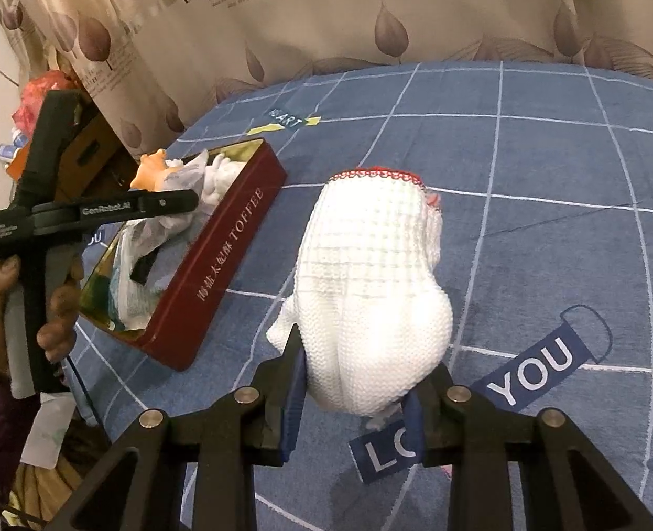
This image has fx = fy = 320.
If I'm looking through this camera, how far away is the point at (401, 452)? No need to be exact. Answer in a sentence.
I'd estimate 14 cm.

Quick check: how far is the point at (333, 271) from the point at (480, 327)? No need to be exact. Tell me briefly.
Close to 12 cm.

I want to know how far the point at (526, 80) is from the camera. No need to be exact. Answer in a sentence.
That's 29 cm.

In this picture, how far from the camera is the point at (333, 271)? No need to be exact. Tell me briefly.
About 10 cm.

